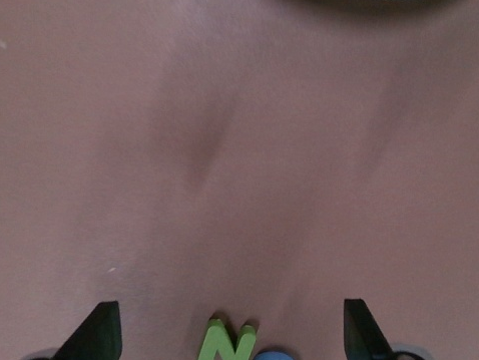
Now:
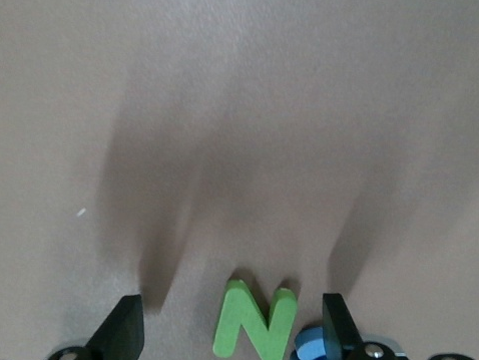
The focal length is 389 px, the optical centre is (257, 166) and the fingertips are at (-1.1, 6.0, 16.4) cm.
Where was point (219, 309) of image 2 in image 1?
[202, 338]
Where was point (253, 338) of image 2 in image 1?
[224, 358]
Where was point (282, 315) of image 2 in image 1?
[245, 343]
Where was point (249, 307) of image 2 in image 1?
[223, 337]
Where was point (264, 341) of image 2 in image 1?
out of view
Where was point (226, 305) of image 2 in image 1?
[208, 335]
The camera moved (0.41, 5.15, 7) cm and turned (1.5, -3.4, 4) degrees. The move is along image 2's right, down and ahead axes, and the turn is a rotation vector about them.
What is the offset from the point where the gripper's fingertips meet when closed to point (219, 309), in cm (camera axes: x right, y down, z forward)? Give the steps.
Match in image 1: (202, 338)
Lens distortion: small
Corrected for the turn = (202, 338) rotated by (-1.5, 3.4, -4) degrees = (237, 352)
Disparity in y = 352 - 309 = 43 px
Pixels from centre = 352 - 166 = 186 px
Depth = (focal length × move down - pixels from centre × move ahead) / disparity = (389 × 5.15 - 186 × 7) / 43 = (2003.35 - 1302) / 43 = 701.35 / 43 = 16.3 cm
Right of the camera = (x - centre x) × depth / focal length = (219 - 257) × 16.3 / 389 = -1.6 cm
Down from the camera = (y - centre y) × depth / focal length = (309 - 166) × 16.3 / 389 = 6.0 cm
From the fingertips = (right, down, depth) - fingertips = (-1.6, 6.0, 16.3) - (-1.1, 6.0, 16.4) = (-0.5, 0.0, -0.1) cm
If I closed now, would that point be between the fingertips? yes
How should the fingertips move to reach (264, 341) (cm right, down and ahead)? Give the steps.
Match in image 1: out of view, so can't triangulate
Depth by eye ≈ 15.7 cm
Right of the camera = (x - centre x) × depth / focal length = (264 - 257) × 15.7 / 389 = 0.3 cm
Down from the camera = (y - centre y) × depth / focal length = (341 - 166) × 15.7 / 389 = 7.1 cm
From the fingertips = (right, down, depth) - fingertips = (0.3, 7.1, 15.7) - (-1.1, 6.0, 16.4) = (1.4, 1.1, -0.7) cm
If I closed now, would that point be between the fingertips? maybe
